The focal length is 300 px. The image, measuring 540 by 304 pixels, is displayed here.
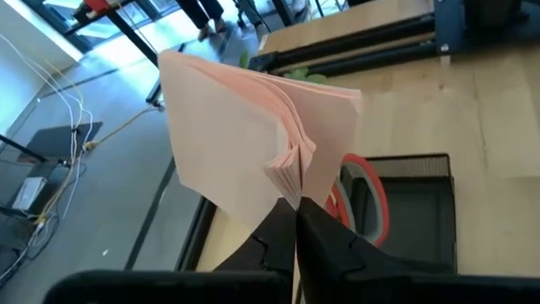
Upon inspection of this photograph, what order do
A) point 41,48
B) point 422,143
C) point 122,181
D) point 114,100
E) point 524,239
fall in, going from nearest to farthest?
point 524,239
point 422,143
point 122,181
point 114,100
point 41,48

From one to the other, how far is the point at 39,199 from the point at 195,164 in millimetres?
3301

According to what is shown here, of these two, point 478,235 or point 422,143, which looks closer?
point 478,235

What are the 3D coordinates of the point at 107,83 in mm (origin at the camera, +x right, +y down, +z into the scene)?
(-1973, -823, 3661)

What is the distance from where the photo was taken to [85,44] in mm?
4622

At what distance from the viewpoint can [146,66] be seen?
3390 mm

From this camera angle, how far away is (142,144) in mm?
2489

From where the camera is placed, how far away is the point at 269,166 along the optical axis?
0.11m

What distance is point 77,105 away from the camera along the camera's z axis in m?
3.72

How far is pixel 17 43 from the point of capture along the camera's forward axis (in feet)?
12.77

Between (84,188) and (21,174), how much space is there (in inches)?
45.77

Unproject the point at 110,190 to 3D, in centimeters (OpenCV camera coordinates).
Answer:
(-124.1, 29.5, 232.5)

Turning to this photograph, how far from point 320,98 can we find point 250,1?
103.66 inches

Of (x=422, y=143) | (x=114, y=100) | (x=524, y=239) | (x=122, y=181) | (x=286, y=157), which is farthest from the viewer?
(x=114, y=100)

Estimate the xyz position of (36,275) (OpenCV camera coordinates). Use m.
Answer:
(-1.670, 0.880, 2.104)

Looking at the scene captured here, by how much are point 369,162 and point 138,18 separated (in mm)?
4081

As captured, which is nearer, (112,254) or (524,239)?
(524,239)

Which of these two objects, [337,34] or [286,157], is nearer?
[286,157]

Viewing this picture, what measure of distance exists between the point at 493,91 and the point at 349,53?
216 millimetres

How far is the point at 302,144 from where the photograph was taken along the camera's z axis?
10.7 cm

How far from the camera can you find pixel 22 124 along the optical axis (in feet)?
13.86

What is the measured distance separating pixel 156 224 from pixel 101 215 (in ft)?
2.01

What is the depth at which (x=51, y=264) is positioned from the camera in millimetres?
2108
